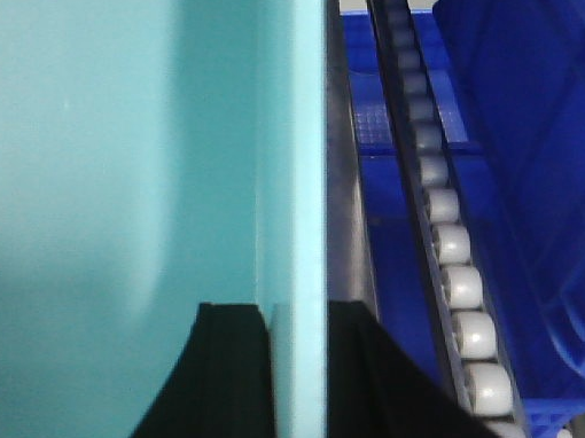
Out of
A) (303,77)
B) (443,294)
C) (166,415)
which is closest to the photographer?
(166,415)

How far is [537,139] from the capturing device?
407 mm

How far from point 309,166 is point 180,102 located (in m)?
0.134

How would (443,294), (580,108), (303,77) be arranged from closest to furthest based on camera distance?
(303,77)
(580,108)
(443,294)

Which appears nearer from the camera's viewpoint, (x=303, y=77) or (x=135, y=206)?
(x=303, y=77)

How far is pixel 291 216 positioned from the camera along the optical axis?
0.327 feet

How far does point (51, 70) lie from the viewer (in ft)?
0.701

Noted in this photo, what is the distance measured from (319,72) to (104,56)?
141 millimetres

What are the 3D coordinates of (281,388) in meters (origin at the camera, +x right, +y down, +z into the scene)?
(-0.002, 0.025, 0.085)

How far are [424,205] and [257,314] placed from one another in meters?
0.388

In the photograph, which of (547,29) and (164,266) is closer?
(164,266)

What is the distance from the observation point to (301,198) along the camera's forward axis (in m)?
0.097

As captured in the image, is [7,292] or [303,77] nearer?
[303,77]

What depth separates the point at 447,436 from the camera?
7.3 centimetres

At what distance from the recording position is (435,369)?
41.0cm

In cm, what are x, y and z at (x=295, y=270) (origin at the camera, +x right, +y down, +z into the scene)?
(0.0, 0.8, 9.2)

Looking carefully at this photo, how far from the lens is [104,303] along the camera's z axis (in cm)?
21.1

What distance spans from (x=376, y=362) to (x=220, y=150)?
14.4 centimetres

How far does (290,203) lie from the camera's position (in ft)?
0.335

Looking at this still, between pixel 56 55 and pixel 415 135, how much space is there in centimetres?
37.2

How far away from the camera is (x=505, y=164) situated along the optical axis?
461mm

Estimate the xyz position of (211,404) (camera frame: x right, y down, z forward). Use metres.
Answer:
(-0.012, 0.026, 0.083)

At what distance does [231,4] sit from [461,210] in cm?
31.6
